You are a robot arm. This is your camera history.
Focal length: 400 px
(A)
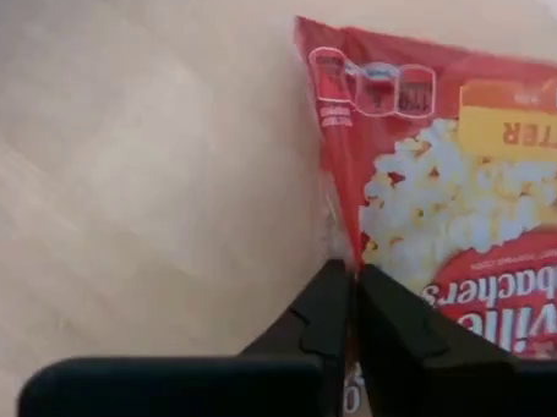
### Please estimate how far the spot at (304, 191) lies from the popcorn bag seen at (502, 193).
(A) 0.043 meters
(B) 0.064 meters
(B) 0.064 meters

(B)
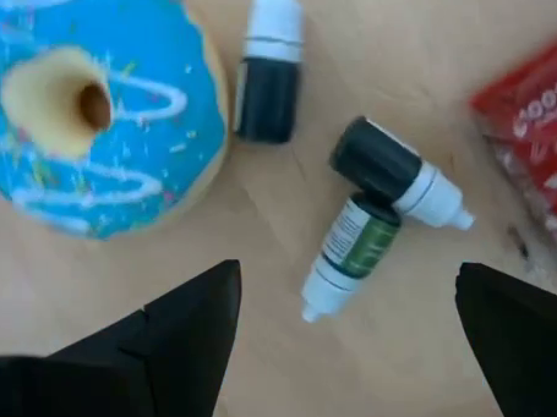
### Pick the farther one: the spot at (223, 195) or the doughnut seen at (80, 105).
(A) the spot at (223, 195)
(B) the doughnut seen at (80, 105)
(A) the spot at (223, 195)

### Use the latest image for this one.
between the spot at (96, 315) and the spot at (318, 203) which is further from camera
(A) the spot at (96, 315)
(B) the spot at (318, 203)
(A) the spot at (96, 315)

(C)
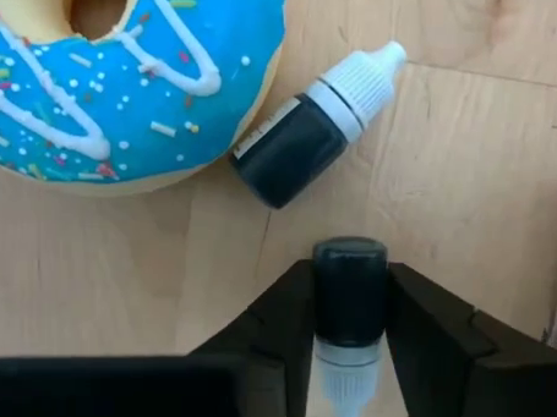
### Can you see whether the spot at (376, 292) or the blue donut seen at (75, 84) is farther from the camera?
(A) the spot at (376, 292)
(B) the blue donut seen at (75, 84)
(A) the spot at (376, 292)

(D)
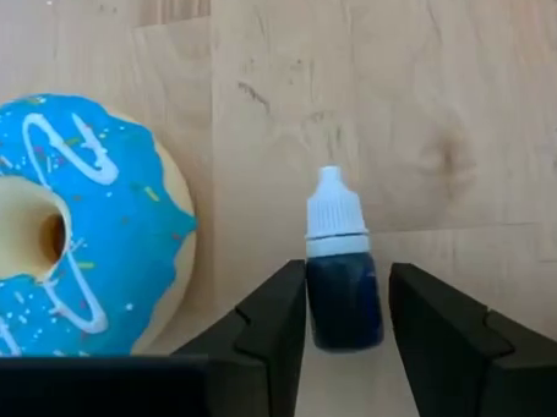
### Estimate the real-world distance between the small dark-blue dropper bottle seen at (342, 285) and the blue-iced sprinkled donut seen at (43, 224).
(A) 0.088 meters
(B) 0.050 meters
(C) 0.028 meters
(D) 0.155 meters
(A) 0.088 meters

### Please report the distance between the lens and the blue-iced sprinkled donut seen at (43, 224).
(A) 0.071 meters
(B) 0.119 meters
(B) 0.119 meters

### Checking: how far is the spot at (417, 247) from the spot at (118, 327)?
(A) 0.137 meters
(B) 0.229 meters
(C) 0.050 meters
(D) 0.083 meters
(D) 0.083 meters

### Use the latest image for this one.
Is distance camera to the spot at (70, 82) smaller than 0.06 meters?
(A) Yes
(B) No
(B) No

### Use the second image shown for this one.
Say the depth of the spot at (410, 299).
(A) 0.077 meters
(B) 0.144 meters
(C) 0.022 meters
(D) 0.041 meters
(B) 0.144 meters

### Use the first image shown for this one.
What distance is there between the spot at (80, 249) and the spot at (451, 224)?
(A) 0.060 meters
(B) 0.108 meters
(B) 0.108 meters

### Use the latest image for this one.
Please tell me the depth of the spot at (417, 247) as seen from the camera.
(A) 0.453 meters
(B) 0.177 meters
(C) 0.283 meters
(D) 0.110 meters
(D) 0.110 meters

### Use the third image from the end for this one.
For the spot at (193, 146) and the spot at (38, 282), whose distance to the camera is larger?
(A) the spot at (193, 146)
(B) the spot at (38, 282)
(B) the spot at (38, 282)

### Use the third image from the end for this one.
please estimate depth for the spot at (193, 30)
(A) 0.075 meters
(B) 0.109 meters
(B) 0.109 meters

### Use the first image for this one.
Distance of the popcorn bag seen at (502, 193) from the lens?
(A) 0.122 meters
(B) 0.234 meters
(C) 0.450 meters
(A) 0.122 meters

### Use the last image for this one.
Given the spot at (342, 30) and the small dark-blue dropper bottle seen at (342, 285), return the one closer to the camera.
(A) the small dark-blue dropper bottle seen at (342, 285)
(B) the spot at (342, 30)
(A) the small dark-blue dropper bottle seen at (342, 285)

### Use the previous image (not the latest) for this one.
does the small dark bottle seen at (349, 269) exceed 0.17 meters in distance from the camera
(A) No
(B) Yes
(A) No

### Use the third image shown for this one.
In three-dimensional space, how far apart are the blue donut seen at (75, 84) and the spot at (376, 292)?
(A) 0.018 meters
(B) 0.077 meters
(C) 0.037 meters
(B) 0.077 meters

